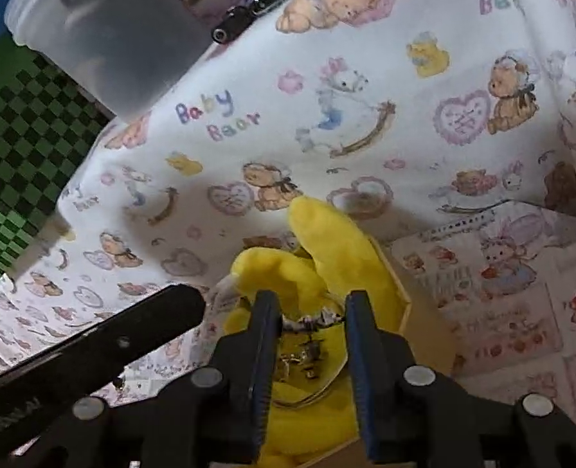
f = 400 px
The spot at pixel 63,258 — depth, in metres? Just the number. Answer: 0.287
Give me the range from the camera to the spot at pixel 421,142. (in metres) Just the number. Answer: 0.166
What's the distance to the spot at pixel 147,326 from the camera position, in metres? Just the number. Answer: 0.144
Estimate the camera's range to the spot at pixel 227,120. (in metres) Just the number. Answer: 0.171
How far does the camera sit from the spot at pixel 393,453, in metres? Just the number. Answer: 0.069
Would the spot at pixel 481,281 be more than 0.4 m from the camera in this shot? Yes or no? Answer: No
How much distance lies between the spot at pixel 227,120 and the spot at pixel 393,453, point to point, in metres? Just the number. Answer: 0.148
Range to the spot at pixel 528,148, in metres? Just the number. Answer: 0.164
